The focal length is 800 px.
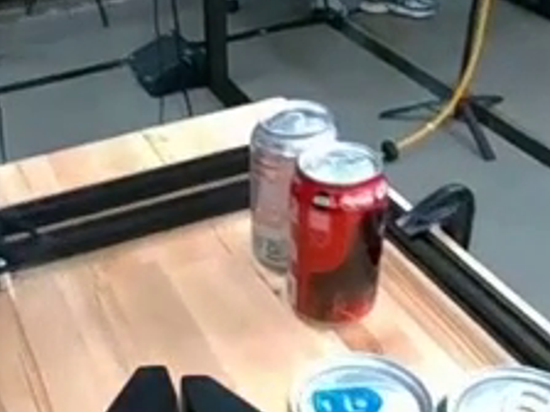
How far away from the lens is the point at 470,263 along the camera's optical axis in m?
0.656

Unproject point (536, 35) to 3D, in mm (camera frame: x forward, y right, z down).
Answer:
(3400, 985, -655)

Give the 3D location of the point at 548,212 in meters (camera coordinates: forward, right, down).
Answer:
(2.347, 0.723, 0.023)

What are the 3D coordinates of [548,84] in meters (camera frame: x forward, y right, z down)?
(3.014, 0.917, -0.411)

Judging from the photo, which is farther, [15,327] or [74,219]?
[74,219]

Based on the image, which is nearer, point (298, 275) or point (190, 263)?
point (298, 275)

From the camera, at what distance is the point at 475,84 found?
3026 mm

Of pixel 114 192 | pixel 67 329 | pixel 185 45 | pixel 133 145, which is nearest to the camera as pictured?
pixel 67 329

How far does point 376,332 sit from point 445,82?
2526 millimetres

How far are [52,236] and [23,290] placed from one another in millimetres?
62

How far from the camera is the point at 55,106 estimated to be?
2880 mm

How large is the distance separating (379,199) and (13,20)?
11.377ft

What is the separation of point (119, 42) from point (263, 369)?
301.9 centimetres

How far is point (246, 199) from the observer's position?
0.731 metres

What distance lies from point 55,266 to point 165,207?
0.117 m

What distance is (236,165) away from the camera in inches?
30.34

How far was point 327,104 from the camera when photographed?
287.8cm

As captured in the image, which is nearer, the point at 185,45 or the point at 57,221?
the point at 57,221

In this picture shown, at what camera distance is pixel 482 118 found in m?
2.799

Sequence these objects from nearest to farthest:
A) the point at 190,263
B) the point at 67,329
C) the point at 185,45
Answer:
the point at 67,329, the point at 190,263, the point at 185,45

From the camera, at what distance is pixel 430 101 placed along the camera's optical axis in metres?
2.888

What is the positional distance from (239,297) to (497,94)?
2.501 metres

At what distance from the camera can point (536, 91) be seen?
2.980 m
